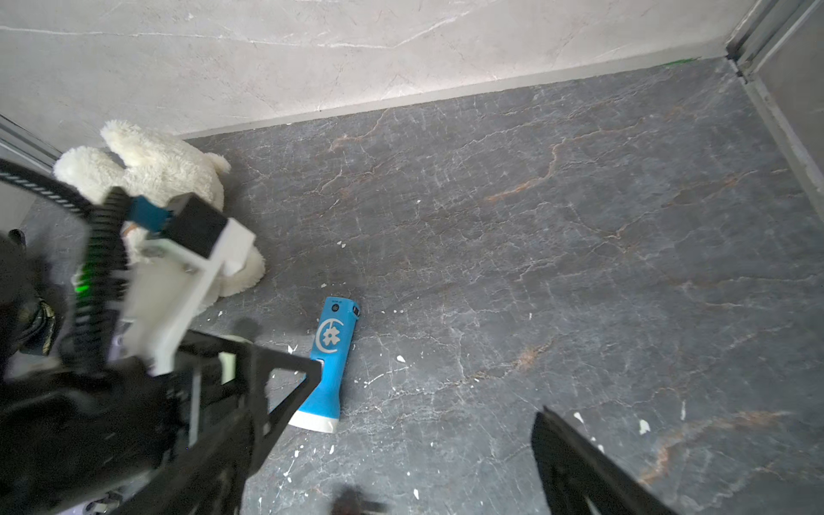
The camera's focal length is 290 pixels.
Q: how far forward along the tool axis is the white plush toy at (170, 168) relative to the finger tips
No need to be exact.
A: 29 cm
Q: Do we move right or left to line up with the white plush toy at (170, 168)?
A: Left
